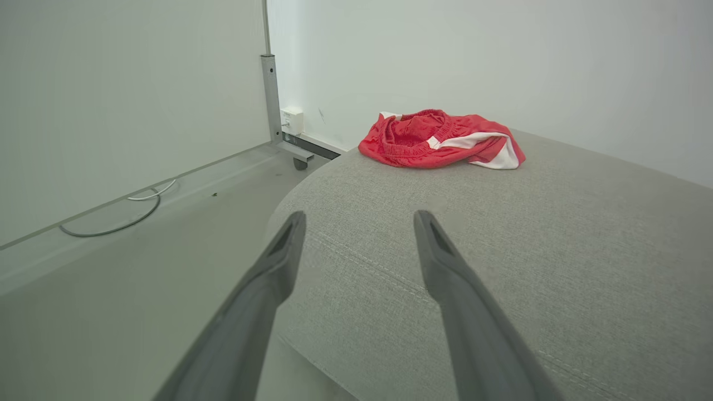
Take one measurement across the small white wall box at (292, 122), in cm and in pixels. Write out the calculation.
True span: about 10.8 cm
Edge pixels: (291, 106), (293, 134)
Apparent span = sqrt((293 - 291)^2 + (134 - 106)^2) = 28 px
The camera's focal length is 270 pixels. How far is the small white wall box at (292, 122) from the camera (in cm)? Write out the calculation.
Depth = focal length * true span / apparent span = 270 * 10.8 / 28 = 104.1 cm
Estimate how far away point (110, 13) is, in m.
0.526
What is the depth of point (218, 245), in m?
0.651
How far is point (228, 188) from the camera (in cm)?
87.4
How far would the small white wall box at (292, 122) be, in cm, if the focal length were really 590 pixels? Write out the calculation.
Depth = focal length * true span / apparent span = 590 * 10.8 / 28 = 227.6 cm
